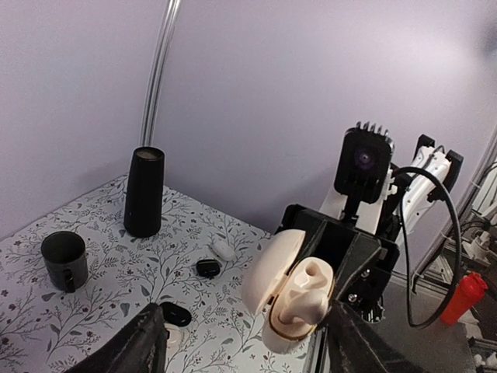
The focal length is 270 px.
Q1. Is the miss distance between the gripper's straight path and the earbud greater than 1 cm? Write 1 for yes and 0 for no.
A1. 1

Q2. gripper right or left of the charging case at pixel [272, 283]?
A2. left

